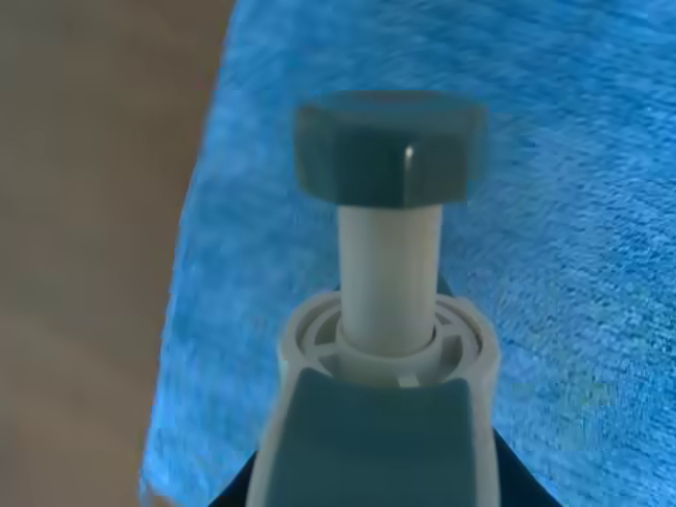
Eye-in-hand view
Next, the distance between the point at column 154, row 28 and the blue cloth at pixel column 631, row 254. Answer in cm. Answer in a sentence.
Measured in 3D, the distance from the point at column 154, row 28 to the blue cloth at pixel column 631, row 254 is 19.7 centimeters.

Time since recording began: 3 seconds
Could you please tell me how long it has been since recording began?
3 seconds

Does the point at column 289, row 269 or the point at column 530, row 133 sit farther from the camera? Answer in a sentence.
Measured from the camera, the farther of the point at column 289, row 269 and the point at column 530, row 133 is the point at column 289, row 269.

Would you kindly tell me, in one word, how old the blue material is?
Unknown

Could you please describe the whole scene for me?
A pale post with a dark, faceted cap stands upright in the middle, rising from a light ring-shaped part with a dark panel in front of it. Behind it is a textured blue surface that looks like fabric, and a plain brown area fills the left side.

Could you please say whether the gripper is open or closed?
I can't tell from this photo whether the gripper is open or closed.

